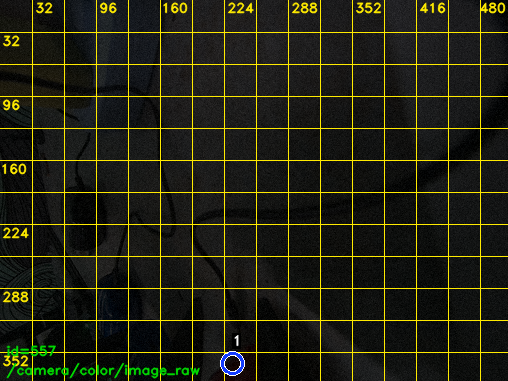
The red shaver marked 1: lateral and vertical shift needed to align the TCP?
right 0.3 cm / down 3.1 cm
